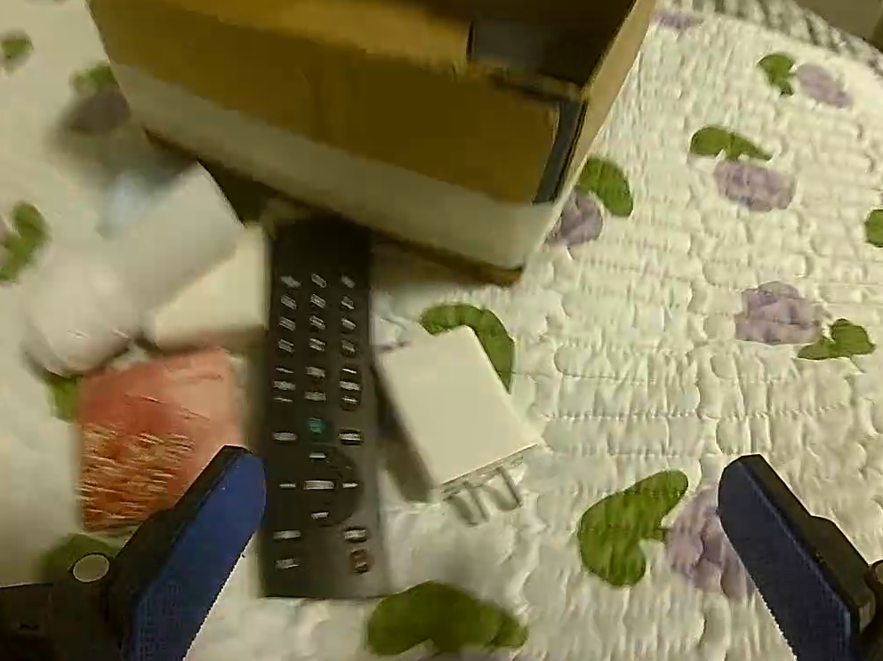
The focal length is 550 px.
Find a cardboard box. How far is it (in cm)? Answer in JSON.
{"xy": [397, 36], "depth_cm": 30.1}
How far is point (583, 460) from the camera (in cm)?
19.1
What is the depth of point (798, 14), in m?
0.41
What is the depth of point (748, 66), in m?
0.32
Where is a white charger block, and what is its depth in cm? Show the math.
Location: (461, 426)
Edges: (411, 445), (509, 400)
Apparent size = sqrt((509 - 411)**2 + (445 - 400)**2) = 108 px
True size ~ 3.8 cm
Distance = focal length * true size / apparent size = 550 * 3.8 / 108 = 19.4 cm
